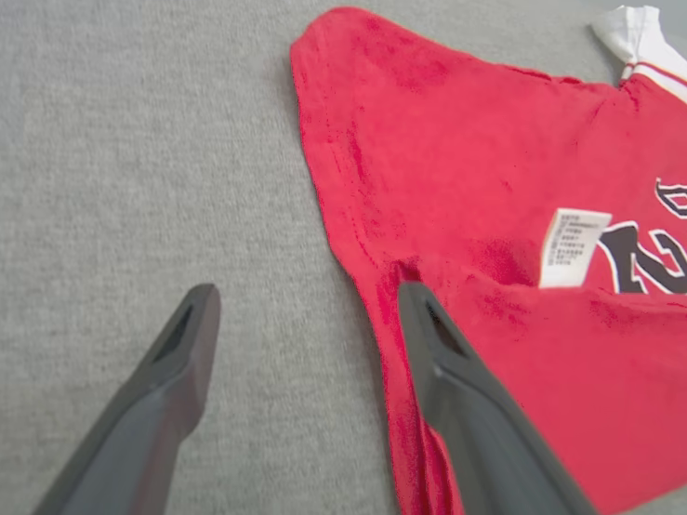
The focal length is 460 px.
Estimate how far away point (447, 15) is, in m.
0.291
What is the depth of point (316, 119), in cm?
19.3
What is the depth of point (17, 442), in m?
0.113
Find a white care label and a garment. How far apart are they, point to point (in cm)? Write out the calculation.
White care label: at (578, 225), depth ≈ 17.4 cm
Garment: at (661, 360), depth ≈ 20.5 cm
Offset in the image plane ≈ 8.5 cm
Depth offset = 20.5 - 17.4 = 3.1 cm
Total distance = √(offset in the image plane² + depth offset²) = √(8.5² + 3.1²) = 9.0 cm
